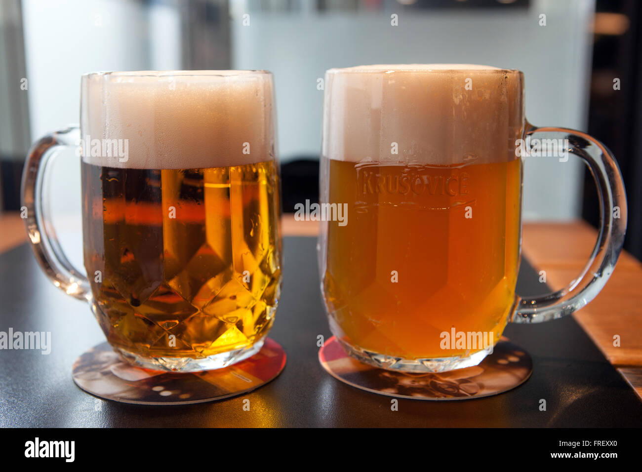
Along the viewing direction, how far away is the mug handle seen at x=605, y=236?
A) 50.1 cm
B) 25.1 cm
Answer:
A
How far should the jaws open to grab the golden beer seen at x=181, y=215?
A) 2.8 cm
B) 5.2 cm
C) 9.6 cm
Answer:
C
Along whichever side is longest, how long is the beer foam seen at x=422, y=112?
A) 9.6 cm
B) 5.3 cm
Answer:
A
Let me know the length of the golden beer seen at x=181, y=215.
A) 8.4 cm
B) 45.4 cm
C) 25.9 cm
D) 14.7 cm
Answer:
D
Give me the range from the camera to the golden beer seen at x=181, y=215.
A) 82.0 cm
B) 47.1 cm
Answer:
B
Can you estimate how long the round coaster seen at x=172, y=386 is?
A) 10.5 cm
B) 4.3 cm
C) 6.7 cm
Answer:
A
